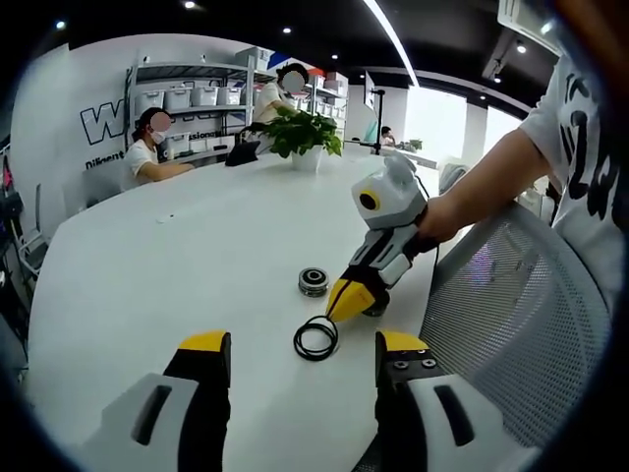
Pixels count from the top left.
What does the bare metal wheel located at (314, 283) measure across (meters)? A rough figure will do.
0.04 m
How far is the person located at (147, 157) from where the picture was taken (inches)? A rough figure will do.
32 in
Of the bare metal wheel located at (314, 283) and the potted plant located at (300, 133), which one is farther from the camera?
the potted plant
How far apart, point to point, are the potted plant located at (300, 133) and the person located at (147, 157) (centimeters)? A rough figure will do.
86 cm
